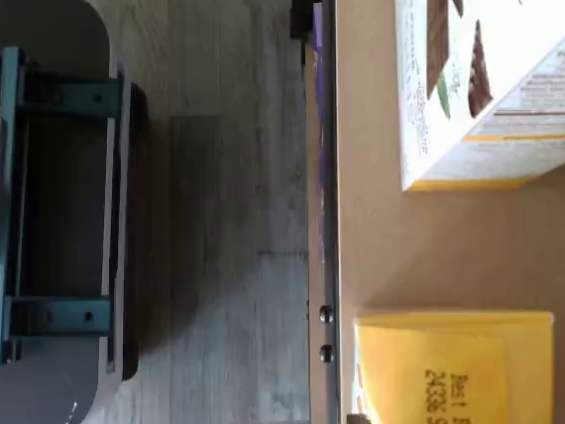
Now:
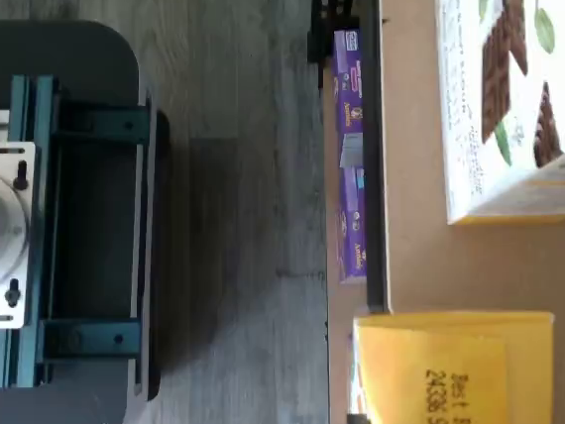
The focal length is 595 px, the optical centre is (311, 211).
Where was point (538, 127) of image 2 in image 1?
[472, 72]
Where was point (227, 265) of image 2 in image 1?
[208, 244]
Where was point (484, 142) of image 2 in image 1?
[428, 97]
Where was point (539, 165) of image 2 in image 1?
[473, 115]
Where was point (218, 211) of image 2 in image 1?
[199, 189]
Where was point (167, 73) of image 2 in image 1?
[146, 48]
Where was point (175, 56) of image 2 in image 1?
[155, 31]
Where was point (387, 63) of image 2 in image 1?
[341, 21]
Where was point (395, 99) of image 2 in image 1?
[350, 59]
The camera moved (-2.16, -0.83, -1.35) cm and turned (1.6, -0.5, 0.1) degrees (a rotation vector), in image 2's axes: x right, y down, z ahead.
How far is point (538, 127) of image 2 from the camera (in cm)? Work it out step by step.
Same point in image 1: (472, 72)
Lens distortion: small
Without the rotation = (472, 72) rotated by (-1.6, 0.5, -0.1) degrees = (476, 89)
Shift in x = 476 - 538 = -62 px
Pixels from centre = 476 - 311 = 165 px
Depth = (focal length * move right - pixels from centre * move ahead) / shift = (595 * (-2.16) - 165 * (-1.35)) / (-62) = (-1285.2 - (-222.75)) / (-62) = -1062.45 / (-62) = 17.1 cm
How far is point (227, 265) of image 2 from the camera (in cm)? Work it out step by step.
Same point in image 1: (208, 244)
Lens distortion: small
Without the rotation = (208, 244) rotated by (-1.6, 0.5, -0.1) degrees = (213, 261)
Shift in x = 213 - 227 = -14 px
Pixels from centre = 213 - 311 = -98 px
Depth = (focal length * move right - pixels from centre * move ahead) / shift = (595 * (-2.16) - (-98) * (-1.35)) / (-14) = (-1285.2 - 132.3) / (-14) = -1417.5 / (-14) = 101.2 cm
